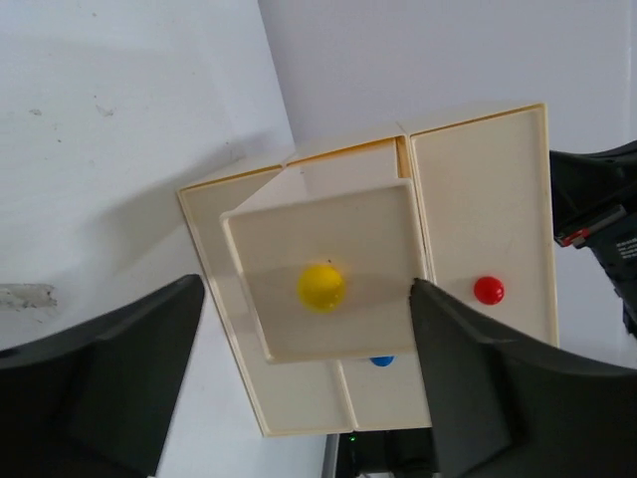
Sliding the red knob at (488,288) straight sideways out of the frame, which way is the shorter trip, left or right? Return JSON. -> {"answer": "right"}
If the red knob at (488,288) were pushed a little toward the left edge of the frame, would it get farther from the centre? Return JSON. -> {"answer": "no"}
